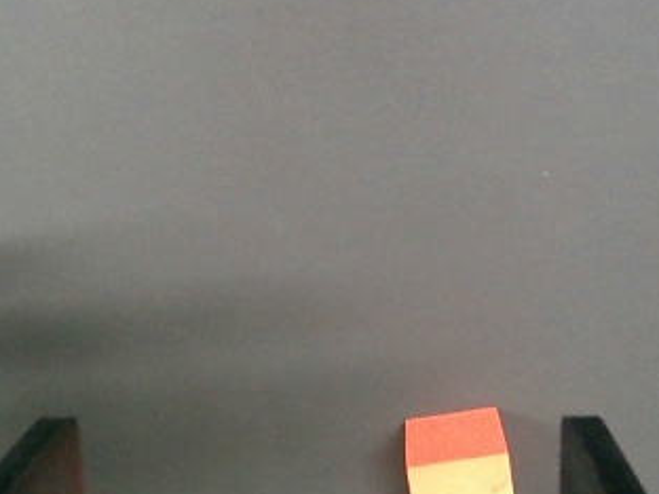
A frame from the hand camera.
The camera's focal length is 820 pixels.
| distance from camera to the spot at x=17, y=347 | 22.1 inches |
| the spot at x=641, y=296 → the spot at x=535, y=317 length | 2.7 inches |
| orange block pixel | x=461, y=482 |
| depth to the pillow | not visible |
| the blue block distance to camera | not in frame |
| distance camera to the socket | not in view |
